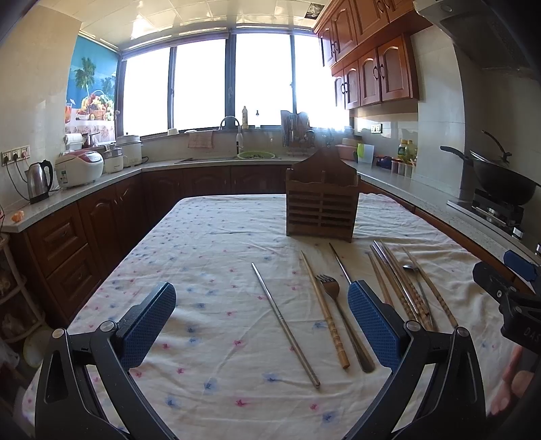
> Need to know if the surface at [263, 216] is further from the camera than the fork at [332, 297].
Yes.
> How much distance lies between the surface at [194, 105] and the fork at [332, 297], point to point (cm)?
The vector from the surface at [194, 105] to the fork at [332, 297] has a length of 224.4 centimetres.
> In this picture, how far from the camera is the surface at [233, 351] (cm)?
The estimated depth of the surface at [233, 351] from the camera is 18.1 centimetres.
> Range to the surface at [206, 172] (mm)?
The surface at [206, 172] appears at a camera distance of 1421 millimetres.
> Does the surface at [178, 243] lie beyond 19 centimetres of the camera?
Yes.
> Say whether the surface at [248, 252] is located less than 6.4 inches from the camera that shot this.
No.
